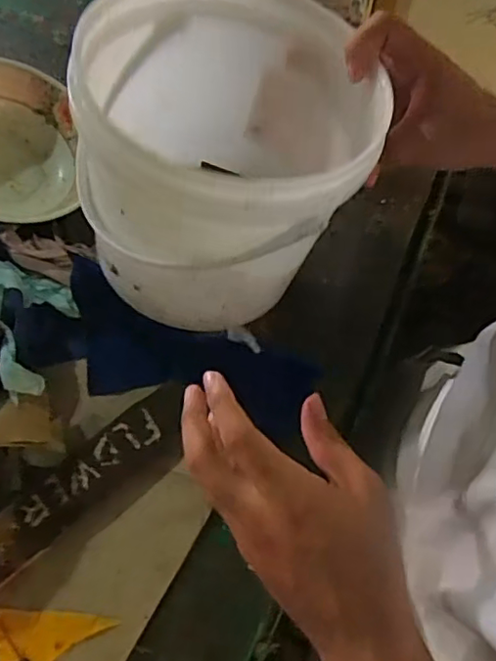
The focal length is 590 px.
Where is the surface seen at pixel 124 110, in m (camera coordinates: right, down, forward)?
(-0.104, -0.184, 0.484)

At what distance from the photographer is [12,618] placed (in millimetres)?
503

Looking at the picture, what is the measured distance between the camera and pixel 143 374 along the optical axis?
1.907 ft

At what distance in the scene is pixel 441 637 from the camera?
43.4 cm

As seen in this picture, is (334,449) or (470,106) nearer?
(334,449)

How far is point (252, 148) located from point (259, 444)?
0.945 ft

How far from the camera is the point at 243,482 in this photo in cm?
34.0

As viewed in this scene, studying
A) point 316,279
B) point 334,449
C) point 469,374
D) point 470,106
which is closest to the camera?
point 334,449

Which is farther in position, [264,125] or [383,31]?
[264,125]

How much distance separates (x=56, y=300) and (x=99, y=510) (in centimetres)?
19.9

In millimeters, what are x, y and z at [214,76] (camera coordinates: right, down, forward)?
(-27, -204, 463)

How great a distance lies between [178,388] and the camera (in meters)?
0.565

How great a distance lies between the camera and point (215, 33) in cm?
42.9

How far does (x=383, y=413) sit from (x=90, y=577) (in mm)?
332

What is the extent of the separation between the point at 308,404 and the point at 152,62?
0.947ft

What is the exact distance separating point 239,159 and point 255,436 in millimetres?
285

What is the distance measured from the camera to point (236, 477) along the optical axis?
34.3 centimetres

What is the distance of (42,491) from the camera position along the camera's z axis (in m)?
0.525

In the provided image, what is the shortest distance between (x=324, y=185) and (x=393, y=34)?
0.451 ft

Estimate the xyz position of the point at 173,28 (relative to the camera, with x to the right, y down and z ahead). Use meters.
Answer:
(-0.055, -0.223, 0.423)

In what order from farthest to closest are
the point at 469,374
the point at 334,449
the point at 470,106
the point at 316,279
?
the point at 316,279 > the point at 469,374 > the point at 470,106 > the point at 334,449

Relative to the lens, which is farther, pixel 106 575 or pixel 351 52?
pixel 106 575

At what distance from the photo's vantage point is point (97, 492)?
1.738 ft
